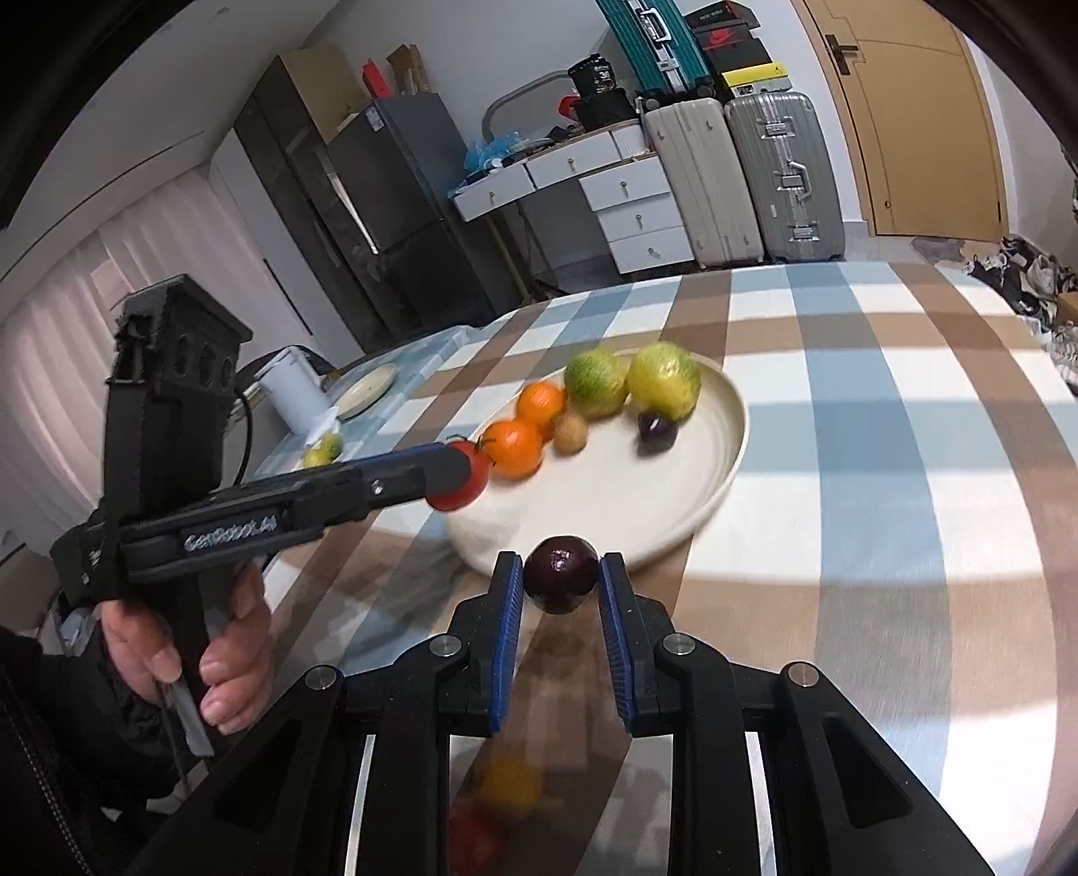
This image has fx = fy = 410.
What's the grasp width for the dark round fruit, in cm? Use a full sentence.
Edge to edge, the dark round fruit spans 2.0 cm.
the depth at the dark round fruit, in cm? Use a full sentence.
From the viewpoint of this photo, the dark round fruit is 11.0 cm away.
